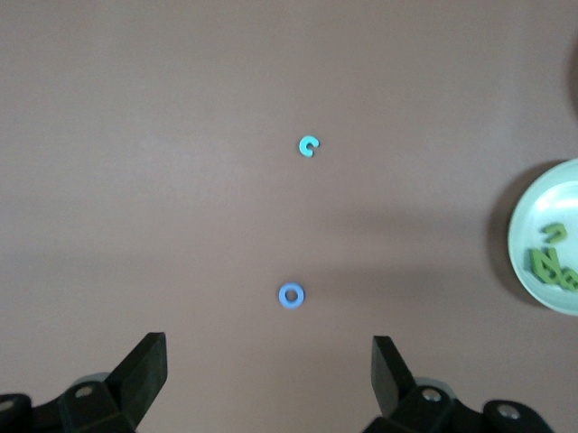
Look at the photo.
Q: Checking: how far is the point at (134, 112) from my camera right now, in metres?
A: 0.449 metres
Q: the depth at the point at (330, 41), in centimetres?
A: 43.9 centimetres
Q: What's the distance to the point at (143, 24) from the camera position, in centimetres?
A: 43.9 centimetres
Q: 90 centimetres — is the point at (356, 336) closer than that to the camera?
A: Yep
